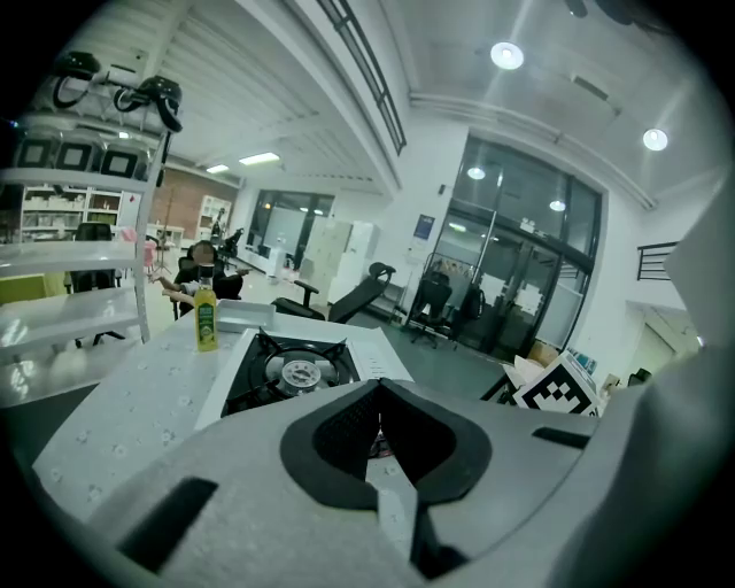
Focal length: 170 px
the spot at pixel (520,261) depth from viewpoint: 9.2 feet.
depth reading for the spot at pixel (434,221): 10.0 feet.
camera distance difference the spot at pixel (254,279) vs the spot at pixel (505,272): 2.3 feet.
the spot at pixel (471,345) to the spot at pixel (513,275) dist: 5.4 feet.
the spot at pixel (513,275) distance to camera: 9.4 feet.
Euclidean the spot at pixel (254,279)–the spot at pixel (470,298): 15.3 feet.
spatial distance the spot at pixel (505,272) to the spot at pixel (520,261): 1.3 feet.
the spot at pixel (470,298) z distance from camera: 9.8 feet.
